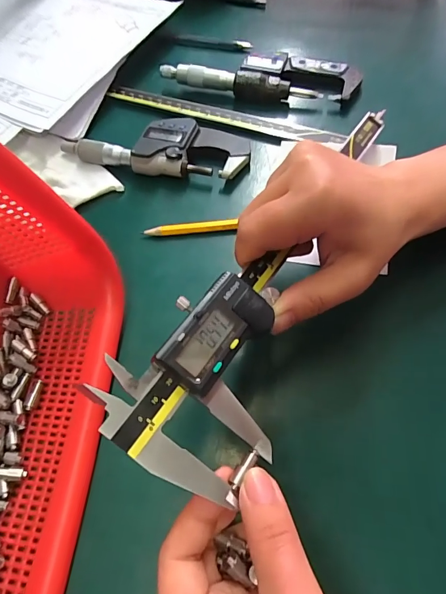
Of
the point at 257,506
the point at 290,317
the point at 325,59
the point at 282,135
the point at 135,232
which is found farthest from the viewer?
the point at 325,59

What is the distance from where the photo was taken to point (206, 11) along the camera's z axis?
1.384ft

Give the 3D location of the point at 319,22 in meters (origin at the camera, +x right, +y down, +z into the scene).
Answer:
(0.102, -0.290, 0.404)

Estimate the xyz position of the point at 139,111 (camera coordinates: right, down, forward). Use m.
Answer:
(-0.078, -0.175, 0.360)

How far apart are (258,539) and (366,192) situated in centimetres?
16.7

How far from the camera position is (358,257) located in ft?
0.649

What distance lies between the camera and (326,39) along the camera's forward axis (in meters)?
0.383

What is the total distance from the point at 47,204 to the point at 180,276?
10.5 centimetres

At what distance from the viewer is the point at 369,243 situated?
7.76 inches

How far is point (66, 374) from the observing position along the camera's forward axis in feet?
0.810

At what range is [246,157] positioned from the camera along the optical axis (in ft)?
1.038

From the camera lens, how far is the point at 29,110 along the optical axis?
1.114 feet

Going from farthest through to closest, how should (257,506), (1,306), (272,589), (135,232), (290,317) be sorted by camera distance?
(135,232) > (1,306) > (290,317) > (257,506) > (272,589)

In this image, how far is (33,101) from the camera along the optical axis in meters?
0.345

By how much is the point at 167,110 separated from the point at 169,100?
0.011 metres

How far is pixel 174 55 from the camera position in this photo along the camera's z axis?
1.330 feet

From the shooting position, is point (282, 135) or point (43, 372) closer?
point (43, 372)

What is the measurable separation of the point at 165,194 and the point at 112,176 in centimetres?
4.8

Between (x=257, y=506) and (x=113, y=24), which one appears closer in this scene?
(x=257, y=506)

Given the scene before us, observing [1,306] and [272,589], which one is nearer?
[272,589]

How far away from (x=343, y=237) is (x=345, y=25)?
0.325m

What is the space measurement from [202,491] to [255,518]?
23 millimetres

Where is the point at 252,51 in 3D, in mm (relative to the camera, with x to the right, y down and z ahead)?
(30, -253, 395)
